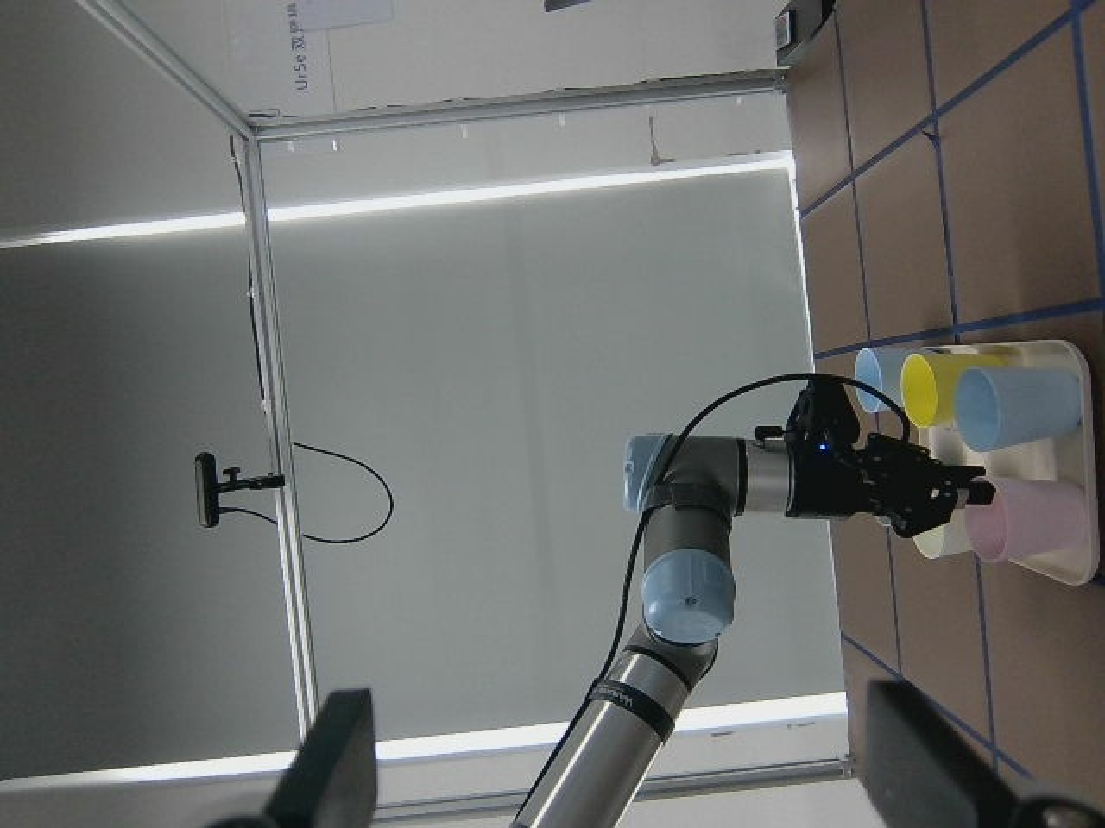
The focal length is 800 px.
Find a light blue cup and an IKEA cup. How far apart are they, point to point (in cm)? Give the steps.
Light blue cup: pixel (1007, 406), depth ≈ 67.7 cm
IKEA cup: pixel (1033, 516), depth ≈ 71.0 cm
Gap across the image ≈ 10.7 cm
Depth gap = 71.0 - 67.7 = 3.3 cm
Total distance = √(gap across the image² + depth gap²) = √(10.7² + 3.3²) = 11.2 cm
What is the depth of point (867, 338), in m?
1.14
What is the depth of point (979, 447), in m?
0.72
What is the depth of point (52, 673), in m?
2.41
